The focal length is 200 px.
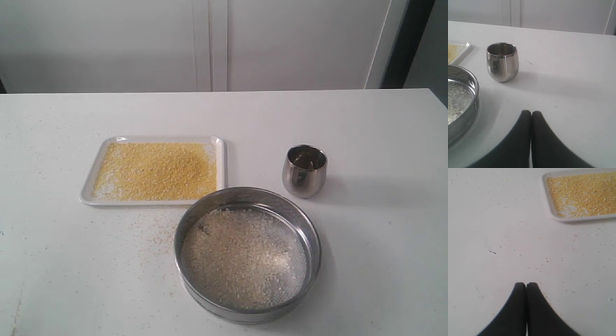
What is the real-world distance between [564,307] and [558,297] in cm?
1.5

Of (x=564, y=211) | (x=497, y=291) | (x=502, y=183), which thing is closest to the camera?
(x=497, y=291)

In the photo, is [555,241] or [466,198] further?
[466,198]

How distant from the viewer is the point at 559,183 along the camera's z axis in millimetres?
460

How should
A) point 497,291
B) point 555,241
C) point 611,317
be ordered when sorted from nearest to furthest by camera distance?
1. point 611,317
2. point 497,291
3. point 555,241

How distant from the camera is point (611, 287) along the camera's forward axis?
0.899 ft

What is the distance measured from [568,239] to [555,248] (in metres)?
0.032

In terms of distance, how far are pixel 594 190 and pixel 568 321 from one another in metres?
0.298

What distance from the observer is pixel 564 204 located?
404 mm

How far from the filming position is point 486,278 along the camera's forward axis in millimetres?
290

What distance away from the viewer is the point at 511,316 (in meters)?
0.081

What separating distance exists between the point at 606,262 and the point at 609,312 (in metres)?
0.080

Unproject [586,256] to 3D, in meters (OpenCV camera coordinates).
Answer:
(0.084, 0.006, 0.313)

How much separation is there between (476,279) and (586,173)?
1.211 ft

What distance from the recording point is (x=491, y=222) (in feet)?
1.248

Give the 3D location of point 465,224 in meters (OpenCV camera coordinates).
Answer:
(-0.127, -0.052, 0.377)

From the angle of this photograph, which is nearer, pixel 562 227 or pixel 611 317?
pixel 611 317

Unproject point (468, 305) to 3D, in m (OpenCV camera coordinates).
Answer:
(-0.083, 0.070, 0.263)

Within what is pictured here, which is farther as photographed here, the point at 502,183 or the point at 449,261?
the point at 502,183

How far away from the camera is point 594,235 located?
344mm

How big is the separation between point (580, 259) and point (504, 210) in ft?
0.620

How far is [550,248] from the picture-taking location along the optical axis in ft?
1.068

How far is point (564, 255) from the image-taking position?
0.316m
